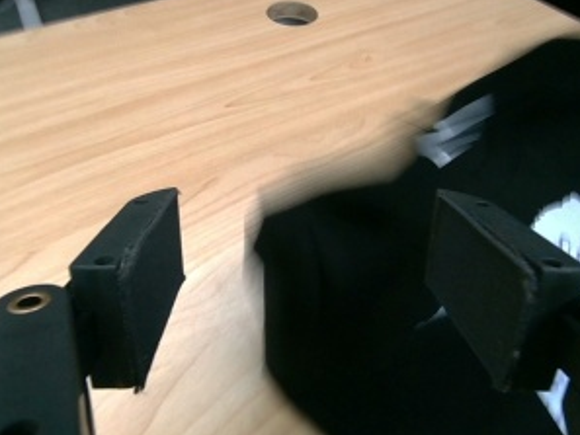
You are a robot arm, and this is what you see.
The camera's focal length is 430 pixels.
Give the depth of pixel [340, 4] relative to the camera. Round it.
0.43 m
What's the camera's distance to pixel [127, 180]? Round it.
0.26 m
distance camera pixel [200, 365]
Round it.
0.20 m
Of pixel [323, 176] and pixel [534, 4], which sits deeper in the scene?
pixel [534, 4]
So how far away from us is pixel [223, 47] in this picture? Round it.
0.37 m
